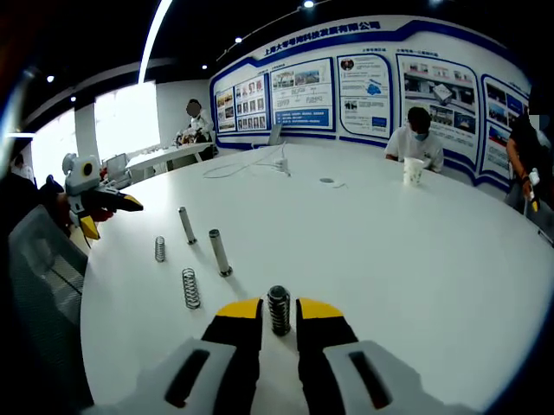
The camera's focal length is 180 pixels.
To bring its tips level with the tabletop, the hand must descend 1.6 inches.
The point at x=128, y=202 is 2.6 inches above the tabletop.
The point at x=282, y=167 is 0.7 inches above the tabletop.
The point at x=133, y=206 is 2.2 inches above the tabletop.
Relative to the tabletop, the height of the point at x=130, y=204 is 2.4 inches.
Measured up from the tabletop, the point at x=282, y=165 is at 1.0 inches.
